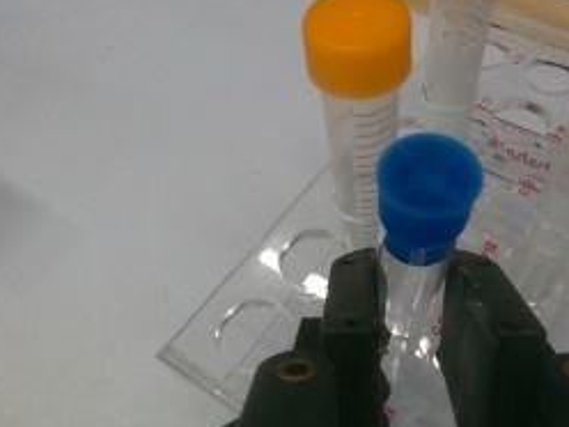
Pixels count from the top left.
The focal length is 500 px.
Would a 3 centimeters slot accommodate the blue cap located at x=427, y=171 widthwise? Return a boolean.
true

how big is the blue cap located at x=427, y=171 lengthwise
2.1 centimeters

